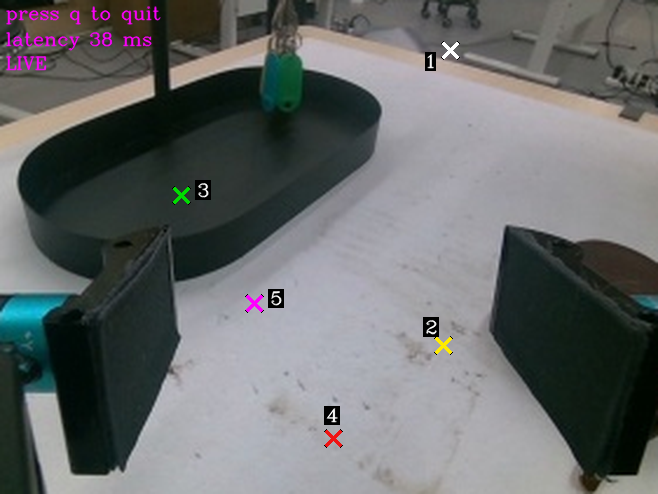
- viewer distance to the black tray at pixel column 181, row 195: 13.3 inches
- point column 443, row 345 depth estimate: 10.2 inches
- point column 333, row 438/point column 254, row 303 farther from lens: point column 254, row 303
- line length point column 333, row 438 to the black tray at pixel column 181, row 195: 7.9 inches
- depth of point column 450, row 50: 113.4 inches
